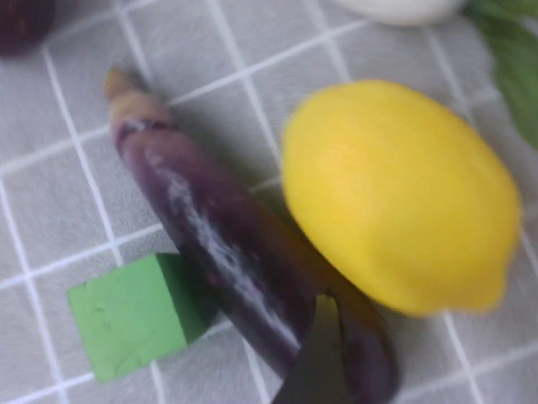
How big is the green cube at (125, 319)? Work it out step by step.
Physical span ≈ 4.4 cm
Edges: (82, 336), (193, 293)
Span in pixels = sqrt((193 - 82)^2 + (336 - 293)^2) = 119 px
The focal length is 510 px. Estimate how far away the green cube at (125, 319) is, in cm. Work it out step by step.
Depth = focal length * physical span / span in pixels = 510 * 4.4 / 119 = 18.9 cm
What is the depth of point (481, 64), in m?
0.212
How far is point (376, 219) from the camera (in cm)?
15.6
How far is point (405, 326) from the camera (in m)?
0.204
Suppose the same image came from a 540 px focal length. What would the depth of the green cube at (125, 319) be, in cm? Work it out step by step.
Depth = focal length * physical span / span in pixels = 540 * 4.4 / 119 = 20.0 cm
